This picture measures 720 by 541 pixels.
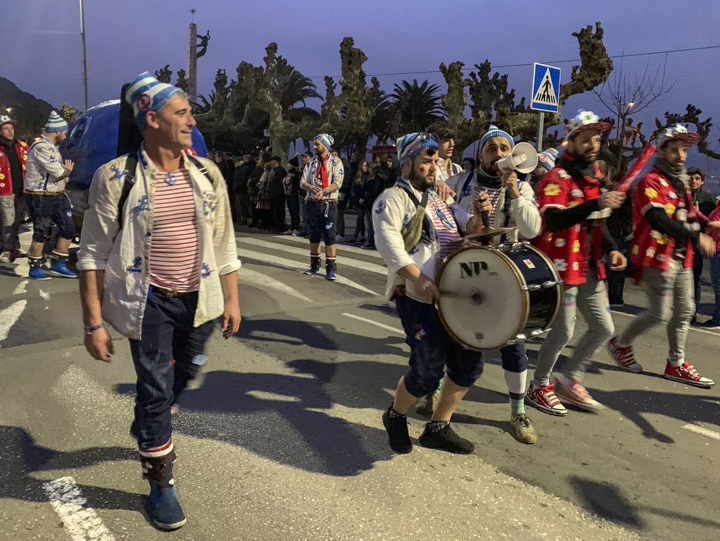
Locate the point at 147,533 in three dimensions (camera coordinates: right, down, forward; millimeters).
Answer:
(-938, 1161, 2649)

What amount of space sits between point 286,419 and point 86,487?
1.30 m

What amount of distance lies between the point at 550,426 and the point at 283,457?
183 cm

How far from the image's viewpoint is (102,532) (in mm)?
2644

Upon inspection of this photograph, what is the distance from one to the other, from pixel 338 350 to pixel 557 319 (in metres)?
2.07

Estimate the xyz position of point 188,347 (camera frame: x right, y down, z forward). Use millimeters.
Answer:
(-827, 368, 2893)

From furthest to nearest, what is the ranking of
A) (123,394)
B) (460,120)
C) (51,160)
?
(460,120), (51,160), (123,394)

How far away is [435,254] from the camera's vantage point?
3280 millimetres

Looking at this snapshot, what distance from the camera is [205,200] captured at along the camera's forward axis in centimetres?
269

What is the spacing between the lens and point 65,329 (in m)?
5.72

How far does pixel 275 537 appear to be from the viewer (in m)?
2.66

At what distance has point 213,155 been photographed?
1922cm

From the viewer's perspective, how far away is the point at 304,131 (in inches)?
999

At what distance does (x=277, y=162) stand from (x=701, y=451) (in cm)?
1270

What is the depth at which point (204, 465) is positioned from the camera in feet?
10.7

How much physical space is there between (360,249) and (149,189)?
10209mm

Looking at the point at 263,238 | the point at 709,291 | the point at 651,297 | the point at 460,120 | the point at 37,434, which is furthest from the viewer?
the point at 460,120

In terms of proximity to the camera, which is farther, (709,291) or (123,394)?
(709,291)

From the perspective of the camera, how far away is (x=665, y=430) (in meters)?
4.10

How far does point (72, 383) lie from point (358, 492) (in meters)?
2.48

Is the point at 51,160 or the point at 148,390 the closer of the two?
the point at 148,390

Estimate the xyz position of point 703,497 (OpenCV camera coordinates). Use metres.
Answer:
(1.82, 1.20, 3.21)
